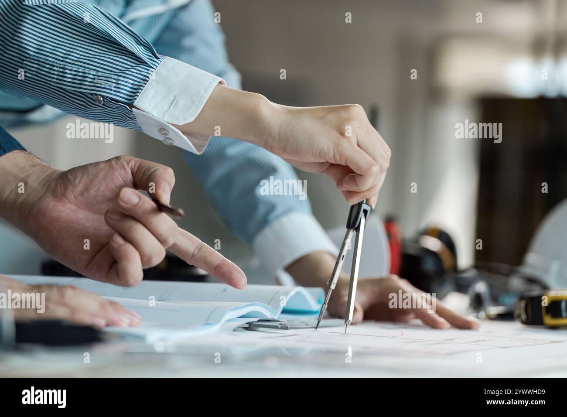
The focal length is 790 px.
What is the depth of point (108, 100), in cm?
63.8
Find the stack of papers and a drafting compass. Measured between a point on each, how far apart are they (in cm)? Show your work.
Stack of papers: at (194, 305), depth ≈ 63.9 cm
Drafting compass: at (351, 228), depth ≈ 68.4 cm
Gap across the image ≈ 14.4 cm
Depth gap = 68.4 - 63.9 = 4.5 cm
Total distance = sqrt(gap across the image^2 + depth gap^2) = sqrt(14.4^2 + 4.5^2) = 15.1 cm
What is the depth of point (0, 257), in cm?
88.8
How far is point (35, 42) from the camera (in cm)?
63.3
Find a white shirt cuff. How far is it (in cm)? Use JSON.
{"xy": [174, 103], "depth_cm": 62.8}
